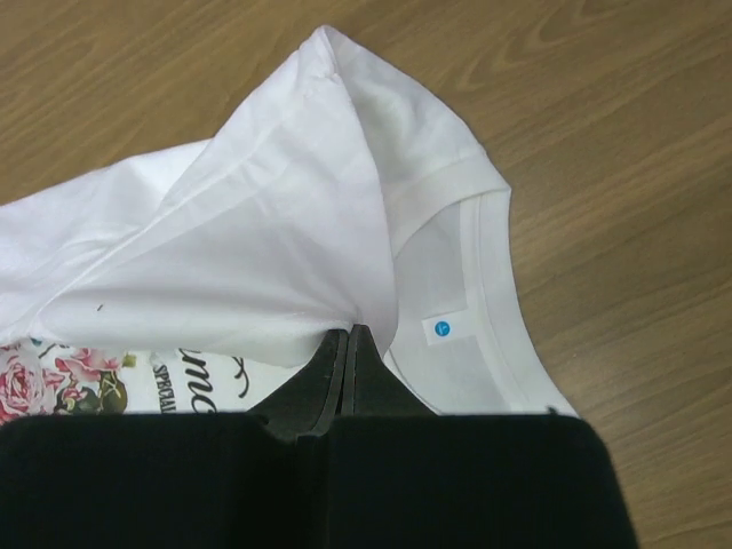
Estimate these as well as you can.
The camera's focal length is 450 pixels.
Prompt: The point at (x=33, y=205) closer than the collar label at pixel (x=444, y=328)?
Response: no

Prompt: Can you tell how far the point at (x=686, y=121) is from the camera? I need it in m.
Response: Depth: 0.241 m.

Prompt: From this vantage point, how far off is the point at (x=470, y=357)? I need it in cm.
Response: Roughly 26.0 cm.

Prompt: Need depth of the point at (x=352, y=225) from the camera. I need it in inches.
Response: Around 8.5 in.

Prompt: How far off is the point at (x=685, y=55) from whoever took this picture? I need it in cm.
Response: Around 24.2 cm.

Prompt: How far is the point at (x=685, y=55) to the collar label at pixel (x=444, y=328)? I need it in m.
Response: Approximately 0.200 m.

